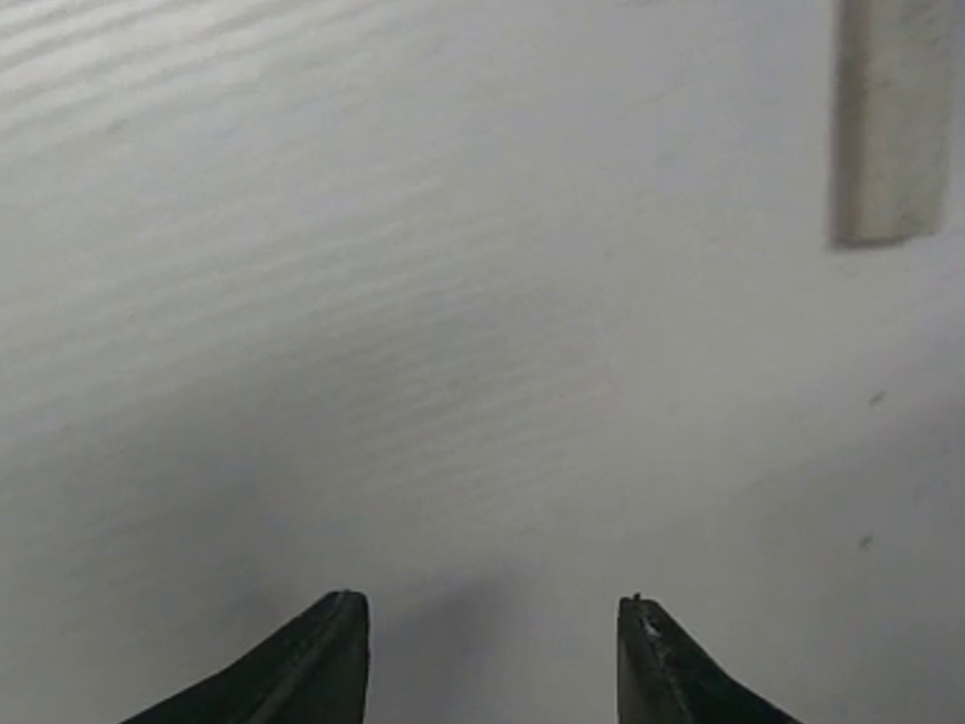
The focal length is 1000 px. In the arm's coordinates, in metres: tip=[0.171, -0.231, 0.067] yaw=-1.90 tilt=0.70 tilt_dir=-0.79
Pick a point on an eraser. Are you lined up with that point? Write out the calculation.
Eraser: pixel (897, 62)
Where the gripper would land if it went straight down: (401, 517)
Offset right in the image ~ 0.098 m
Offset up in the image ~ 0.087 m
Image right, in the arm's axes = (cos(yaw), sin(yaw)) = (cos(-1.90), sin(-1.90)) = (-0.323, -0.946)
Image up, in the arm's axes = (-sin(yaw), cos(yaw)) = (0.946, -0.323)
Move = offset right * image right + offset up * image up = 0.098 * (-0.323, -0.946) + 0.087 * (0.946, -0.323) = (0.051, -0.121) m
Target = tip + move = (0.171, -0.231) + (0.051, -0.121) = (0.222, -0.352) m
Distance to move = sqrt(0.051**2 + (-0.121)**2) = 0.131 m
Lined up (within 0.02 m)? 0.131 >= 0.02, so no
